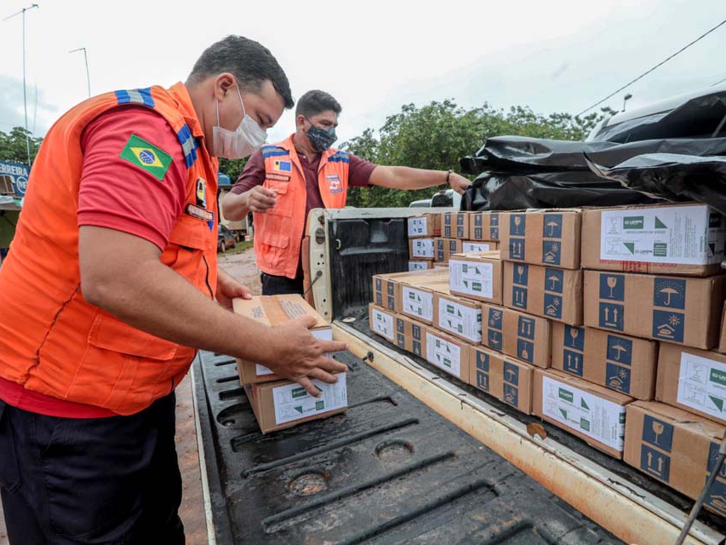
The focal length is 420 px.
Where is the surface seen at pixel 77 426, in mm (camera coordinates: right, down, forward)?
(-746, 403, 1121)

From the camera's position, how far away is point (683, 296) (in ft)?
3.90

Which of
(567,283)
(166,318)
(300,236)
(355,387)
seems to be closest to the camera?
(166,318)

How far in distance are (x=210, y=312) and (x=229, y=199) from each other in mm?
2047

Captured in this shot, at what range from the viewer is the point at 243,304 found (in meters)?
2.05

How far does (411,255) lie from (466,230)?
73 cm

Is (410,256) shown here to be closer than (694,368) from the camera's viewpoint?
No

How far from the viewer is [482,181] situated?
253cm

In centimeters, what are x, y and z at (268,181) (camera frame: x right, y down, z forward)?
(-69, -66, 307)

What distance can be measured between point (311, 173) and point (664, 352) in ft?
8.31

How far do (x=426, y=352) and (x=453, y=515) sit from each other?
1092 mm

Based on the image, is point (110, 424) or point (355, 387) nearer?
point (110, 424)

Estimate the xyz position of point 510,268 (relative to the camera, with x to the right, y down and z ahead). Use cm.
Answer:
(62, -2, 174)

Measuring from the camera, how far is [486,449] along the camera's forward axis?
1.48m

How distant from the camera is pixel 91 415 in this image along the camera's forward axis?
3.73ft

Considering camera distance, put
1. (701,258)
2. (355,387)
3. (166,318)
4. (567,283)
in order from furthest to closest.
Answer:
(355,387)
(567,283)
(701,258)
(166,318)

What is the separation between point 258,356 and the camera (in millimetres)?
1150

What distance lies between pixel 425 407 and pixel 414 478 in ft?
1.70

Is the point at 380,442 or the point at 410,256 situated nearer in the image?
the point at 380,442

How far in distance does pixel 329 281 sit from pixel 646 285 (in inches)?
77.8

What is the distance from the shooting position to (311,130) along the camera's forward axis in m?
3.02

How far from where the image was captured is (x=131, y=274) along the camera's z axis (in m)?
0.90

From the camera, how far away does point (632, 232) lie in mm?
1303
